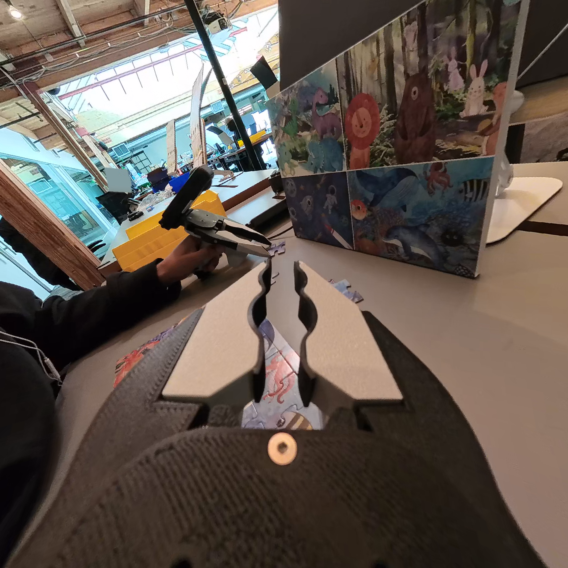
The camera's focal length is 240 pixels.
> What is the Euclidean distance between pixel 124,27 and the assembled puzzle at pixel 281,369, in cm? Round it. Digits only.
698
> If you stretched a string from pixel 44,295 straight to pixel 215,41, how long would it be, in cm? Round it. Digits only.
588
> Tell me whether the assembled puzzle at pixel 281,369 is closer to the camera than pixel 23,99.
Yes.
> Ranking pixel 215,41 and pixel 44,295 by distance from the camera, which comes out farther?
pixel 215,41
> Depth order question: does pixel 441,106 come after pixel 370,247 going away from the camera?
No.
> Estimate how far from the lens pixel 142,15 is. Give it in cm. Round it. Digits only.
420
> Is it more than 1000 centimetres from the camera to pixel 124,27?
No.
